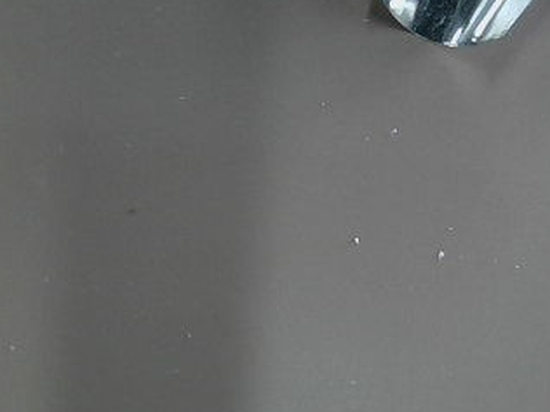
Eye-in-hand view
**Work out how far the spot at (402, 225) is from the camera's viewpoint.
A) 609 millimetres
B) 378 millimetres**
B

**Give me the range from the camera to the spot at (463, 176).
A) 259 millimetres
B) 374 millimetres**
B

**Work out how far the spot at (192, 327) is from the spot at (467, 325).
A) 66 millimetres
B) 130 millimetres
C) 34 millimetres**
B

